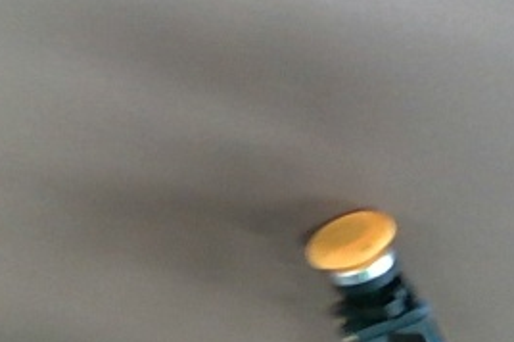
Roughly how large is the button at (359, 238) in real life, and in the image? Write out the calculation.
True span: about 4.3 cm
Opposite edges: (308, 264), (394, 221)
Span in pixels = sqrt((394 - 308)^2 + (264 - 221)^2) = 96 px
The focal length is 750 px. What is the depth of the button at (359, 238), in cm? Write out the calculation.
Distance = focal length * true span / span in pixels = 750 * 4.3 / 96 = 33.6 cm
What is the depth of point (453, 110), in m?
0.329
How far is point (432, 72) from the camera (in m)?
0.326
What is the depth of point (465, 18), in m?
0.322
